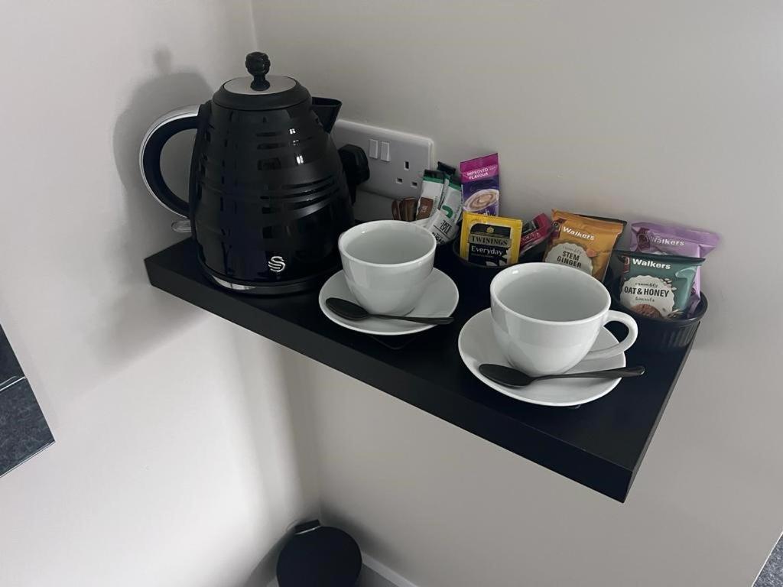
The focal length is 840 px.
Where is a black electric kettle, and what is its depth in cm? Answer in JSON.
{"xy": [261, 182], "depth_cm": 82.5}
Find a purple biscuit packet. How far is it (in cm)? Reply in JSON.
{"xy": [674, 246], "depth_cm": 78.5}
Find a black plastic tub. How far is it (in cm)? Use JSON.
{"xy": [661, 326], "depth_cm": 77.6}
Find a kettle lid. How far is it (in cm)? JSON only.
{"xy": [260, 88], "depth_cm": 82.9}
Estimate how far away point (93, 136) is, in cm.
85.4
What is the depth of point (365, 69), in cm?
92.0
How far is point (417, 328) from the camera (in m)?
0.805
